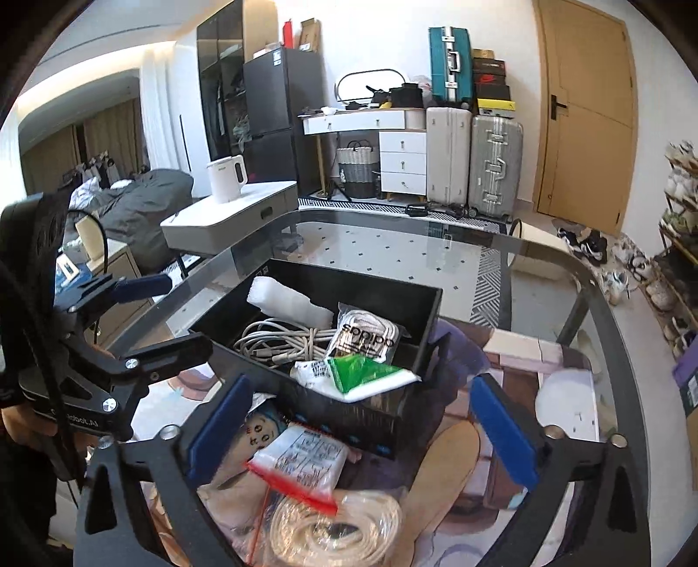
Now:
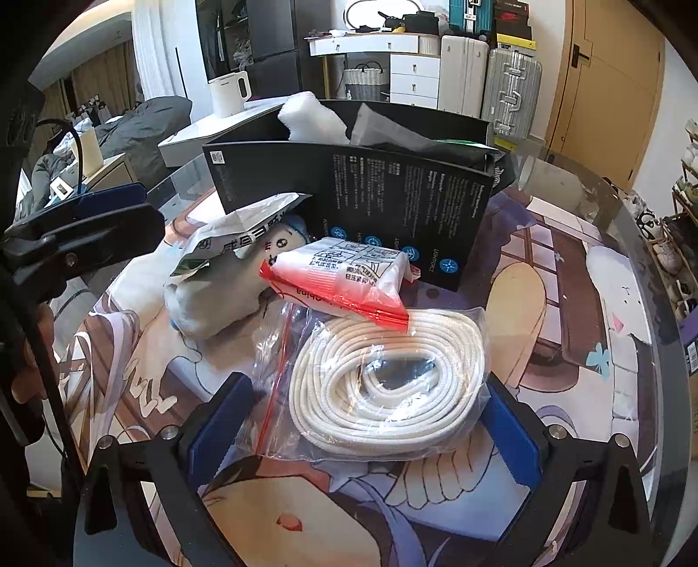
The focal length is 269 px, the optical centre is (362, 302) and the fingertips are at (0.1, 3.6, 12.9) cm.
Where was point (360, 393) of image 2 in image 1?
[312, 540]
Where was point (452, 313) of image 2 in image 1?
[378, 494]
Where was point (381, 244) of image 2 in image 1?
[331, 433]
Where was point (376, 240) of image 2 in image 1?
[327, 429]
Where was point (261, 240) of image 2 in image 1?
[243, 427]
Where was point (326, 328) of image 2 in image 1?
[290, 500]
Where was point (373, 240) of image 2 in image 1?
[326, 428]
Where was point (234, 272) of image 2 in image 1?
[225, 444]
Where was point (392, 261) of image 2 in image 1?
[330, 465]
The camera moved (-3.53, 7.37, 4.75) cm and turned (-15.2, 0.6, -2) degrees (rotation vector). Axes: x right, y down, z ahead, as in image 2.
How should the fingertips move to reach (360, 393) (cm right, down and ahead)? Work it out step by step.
Same point in image 1: (312, 540)
Lens distortion: too large to triangulate
Depth ~ 9.7 cm
Right of the camera = (x - centre x) * depth / focal length = (360 - 362) * 9.7 / 269 = -0.1 cm
Down from the camera = (y - centre y) * depth / focal length = (393 - 302) * 9.7 / 269 = 3.3 cm
Offset = (right, down, depth) - fingertips = (-0.1, 3.3, 9.7) - (0.1, 3.6, 12.9) = (-0.2, -0.3, -3.2) cm
Would closing now pinch that exact spot? maybe
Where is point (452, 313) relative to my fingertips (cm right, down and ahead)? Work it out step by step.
Same point in image 1: (378, 494)
Lens distortion: too large to triangulate
Depth ~ 10.9 cm
Right of the camera ~ 3.8 cm
Down from the camera ~ 0.5 cm
Offset = (right, down, depth) - fingertips = (3.8, 0.5, 10.9) - (0.1, 3.6, 12.9) = (3.7, -3.1, -2.0) cm
Would closing now pinch that exact spot? no
